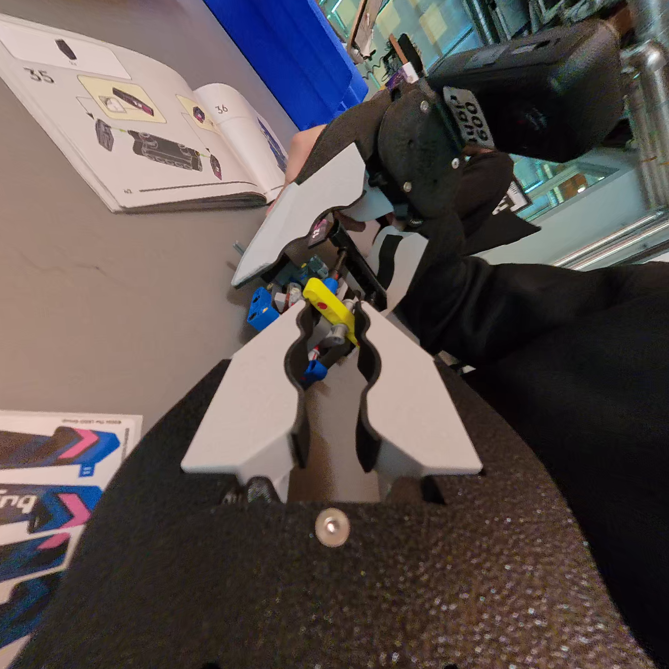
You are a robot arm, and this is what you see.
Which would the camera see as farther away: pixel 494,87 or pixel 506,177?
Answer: Pixel 506,177.
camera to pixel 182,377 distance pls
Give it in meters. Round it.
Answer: 0.13 m.
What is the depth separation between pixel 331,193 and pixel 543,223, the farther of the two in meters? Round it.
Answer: 3.16 m.
